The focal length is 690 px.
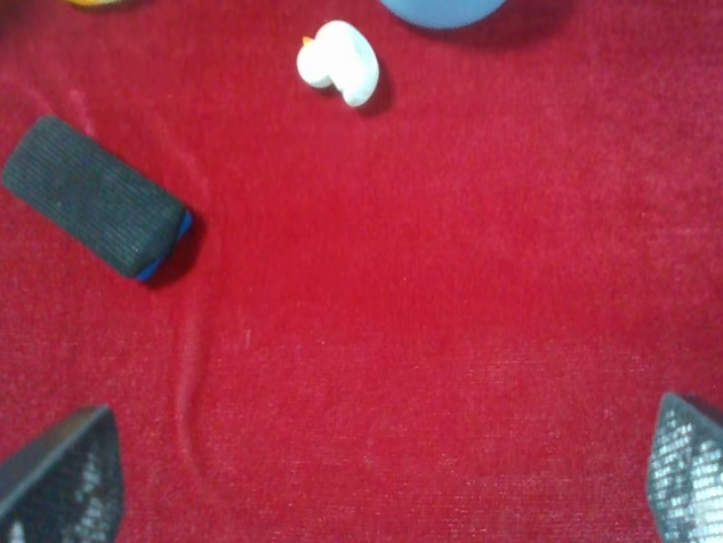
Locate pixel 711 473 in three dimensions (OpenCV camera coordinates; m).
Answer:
(0.051, 0.029, 0.101)

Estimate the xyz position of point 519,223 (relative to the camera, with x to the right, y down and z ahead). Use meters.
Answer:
(0.098, -0.030, 0.431)

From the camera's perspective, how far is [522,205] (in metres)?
0.434

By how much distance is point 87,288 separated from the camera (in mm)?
435

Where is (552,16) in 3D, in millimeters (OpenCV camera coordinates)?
(128, -170, 466)

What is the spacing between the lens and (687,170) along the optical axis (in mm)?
434

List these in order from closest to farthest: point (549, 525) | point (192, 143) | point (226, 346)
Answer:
1. point (549, 525)
2. point (226, 346)
3. point (192, 143)

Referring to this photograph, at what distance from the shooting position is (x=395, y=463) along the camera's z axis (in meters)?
0.397

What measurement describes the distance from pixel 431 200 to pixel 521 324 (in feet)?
0.313

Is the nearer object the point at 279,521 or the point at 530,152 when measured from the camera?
the point at 279,521

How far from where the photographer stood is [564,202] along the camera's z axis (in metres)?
0.433

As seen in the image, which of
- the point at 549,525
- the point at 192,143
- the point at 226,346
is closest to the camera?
the point at 549,525

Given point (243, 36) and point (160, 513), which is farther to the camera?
point (243, 36)

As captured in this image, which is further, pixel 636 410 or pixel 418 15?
pixel 418 15

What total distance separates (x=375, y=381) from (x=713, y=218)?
0.228m

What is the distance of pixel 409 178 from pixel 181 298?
0.535 feet

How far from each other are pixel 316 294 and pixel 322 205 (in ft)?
0.192

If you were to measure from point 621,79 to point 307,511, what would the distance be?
0.334 metres

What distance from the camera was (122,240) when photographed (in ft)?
1.350

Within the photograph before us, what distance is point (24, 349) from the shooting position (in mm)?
427

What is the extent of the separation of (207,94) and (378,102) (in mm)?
115

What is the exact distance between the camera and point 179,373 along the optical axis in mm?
418

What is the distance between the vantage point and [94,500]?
0.353 feet
